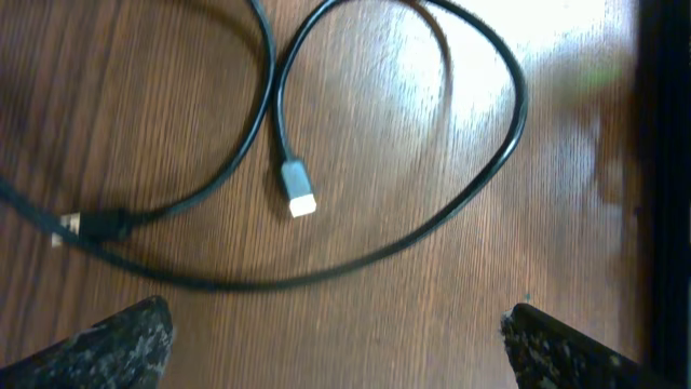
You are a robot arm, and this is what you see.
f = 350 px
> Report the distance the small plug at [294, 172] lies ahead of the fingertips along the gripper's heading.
9.4 centimetres
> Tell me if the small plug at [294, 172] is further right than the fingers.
No
